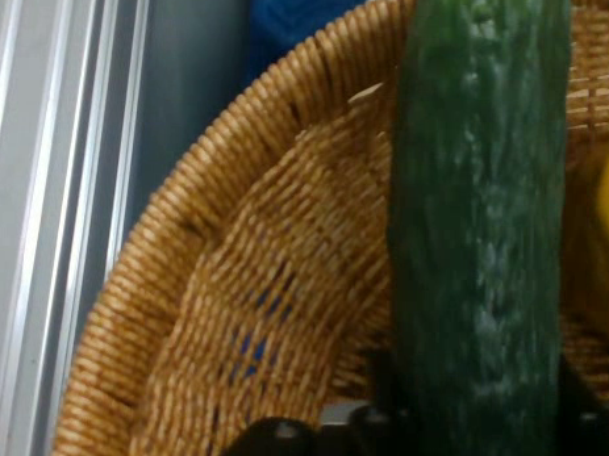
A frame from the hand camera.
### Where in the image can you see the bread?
Bread not visible.

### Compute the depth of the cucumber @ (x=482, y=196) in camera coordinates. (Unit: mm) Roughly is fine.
~131 mm.

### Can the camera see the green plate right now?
No.

